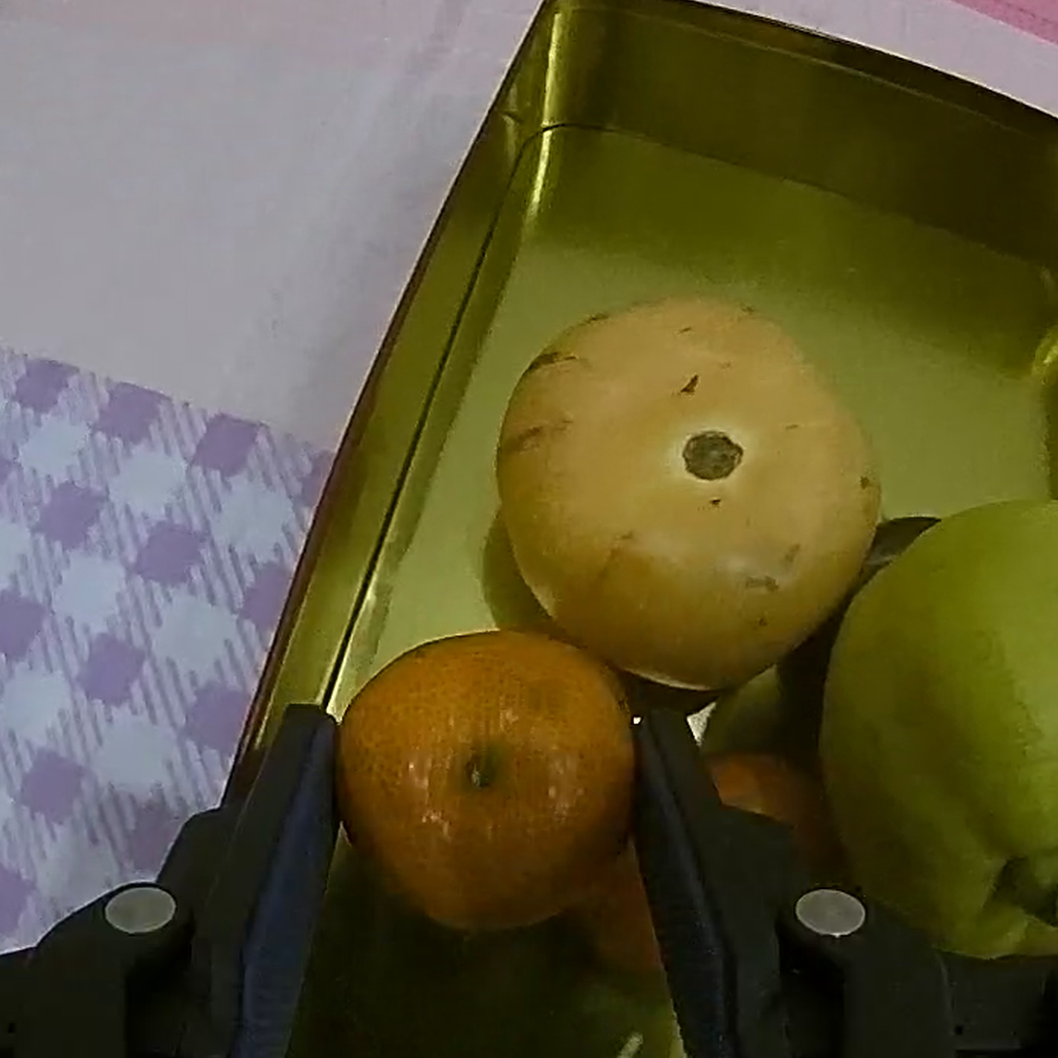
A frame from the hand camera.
Direction in the image for moving the gold tin tray located at column 1020, row 307 to the tan round fruit located at column 690, row 506? Answer up or down.
down
To place the small orange located at column 488, row 753 at the tan round fruit located at column 690, row 506, would a person move it down or up in the picture?
up
Compared with 5.6 inches, is the tan round fruit located at column 690, row 506 wider? Answer yes or no.
no
Is the tan round fruit located at column 690, row 506 positioned nearer to the camera than the gold tin tray located at column 1020, row 307, or farther away from it? Answer with closer or farther.
closer
To put the tan round fruit located at column 690, row 506 where the gold tin tray located at column 1020, row 307 is, should it go right or left in the photo?
right
